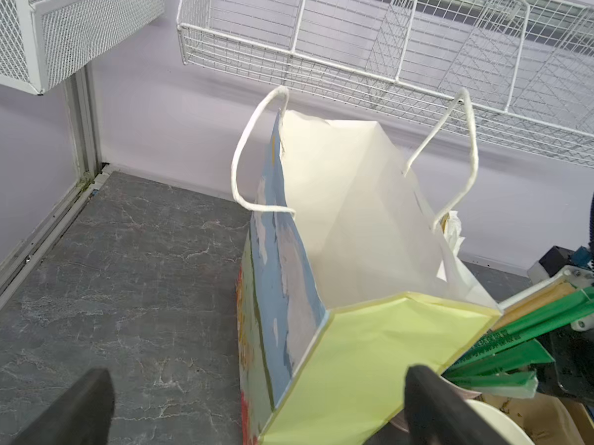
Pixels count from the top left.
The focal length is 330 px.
Along the tool axis, the yellow-green paper bag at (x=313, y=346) sits beyond the tool tip by 0.074 meters.
Measured against the claw, the yellow-green paper bag lies right.
